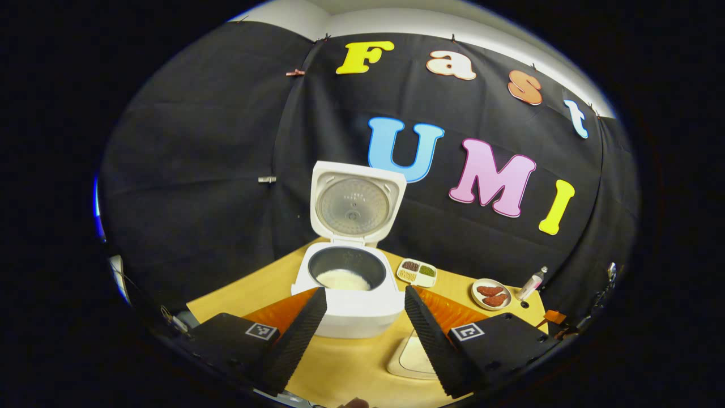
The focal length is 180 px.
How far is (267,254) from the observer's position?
3.299 feet

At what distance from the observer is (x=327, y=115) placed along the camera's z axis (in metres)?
0.792

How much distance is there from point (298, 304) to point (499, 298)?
2.559 ft

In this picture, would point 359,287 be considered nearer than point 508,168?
Yes

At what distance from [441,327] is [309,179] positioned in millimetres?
947

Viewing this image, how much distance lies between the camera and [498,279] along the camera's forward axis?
66.3 cm

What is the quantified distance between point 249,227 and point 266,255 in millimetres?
258

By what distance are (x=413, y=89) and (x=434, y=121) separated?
20.6 centimetres

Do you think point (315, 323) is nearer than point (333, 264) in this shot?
Yes

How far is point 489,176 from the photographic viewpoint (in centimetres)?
61.0

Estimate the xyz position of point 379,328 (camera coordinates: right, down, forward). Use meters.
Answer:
(0.033, 0.277, 0.290)

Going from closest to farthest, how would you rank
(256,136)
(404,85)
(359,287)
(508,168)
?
(359,287) < (508,168) < (404,85) < (256,136)

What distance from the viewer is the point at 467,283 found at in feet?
2.024

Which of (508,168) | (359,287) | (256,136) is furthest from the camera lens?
(256,136)

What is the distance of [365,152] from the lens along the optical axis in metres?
0.811

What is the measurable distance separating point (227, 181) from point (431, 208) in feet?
3.159

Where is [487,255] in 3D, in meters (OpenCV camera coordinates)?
(0.585, 0.256, 0.678)

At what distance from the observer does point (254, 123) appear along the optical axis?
69.5cm

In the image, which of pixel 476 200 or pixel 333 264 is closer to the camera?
pixel 333 264

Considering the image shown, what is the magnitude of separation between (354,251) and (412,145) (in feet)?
1.803

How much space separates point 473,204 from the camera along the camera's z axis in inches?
26.38

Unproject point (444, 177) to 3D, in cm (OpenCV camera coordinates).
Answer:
(34.4, -14.5, 70.1)

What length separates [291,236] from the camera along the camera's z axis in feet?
3.331
